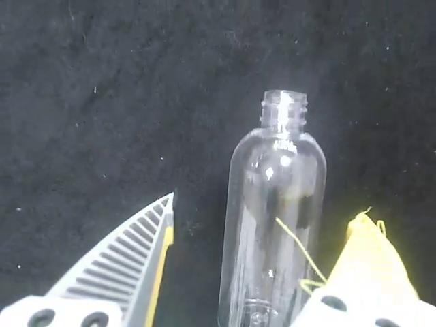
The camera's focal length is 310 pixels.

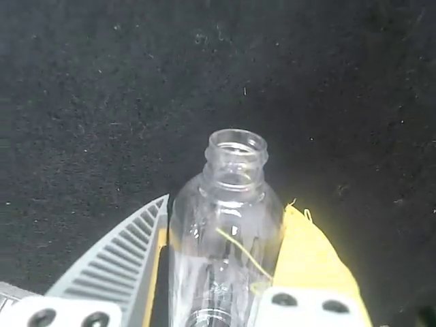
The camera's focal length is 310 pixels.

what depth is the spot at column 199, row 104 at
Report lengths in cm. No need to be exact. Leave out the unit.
15
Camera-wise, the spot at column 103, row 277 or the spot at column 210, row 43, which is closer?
spot at column 103, row 277
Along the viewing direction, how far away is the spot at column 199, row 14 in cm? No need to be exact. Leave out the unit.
13
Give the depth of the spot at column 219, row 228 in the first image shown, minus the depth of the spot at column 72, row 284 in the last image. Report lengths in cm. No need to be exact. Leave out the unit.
8
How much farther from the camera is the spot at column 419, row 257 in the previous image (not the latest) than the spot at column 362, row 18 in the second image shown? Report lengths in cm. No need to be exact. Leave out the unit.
3
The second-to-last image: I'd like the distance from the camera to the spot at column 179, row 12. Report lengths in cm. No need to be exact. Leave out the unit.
15
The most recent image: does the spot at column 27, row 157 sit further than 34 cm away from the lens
No.
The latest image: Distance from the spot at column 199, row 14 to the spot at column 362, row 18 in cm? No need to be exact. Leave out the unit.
7
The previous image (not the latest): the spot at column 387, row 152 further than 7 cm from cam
Yes.
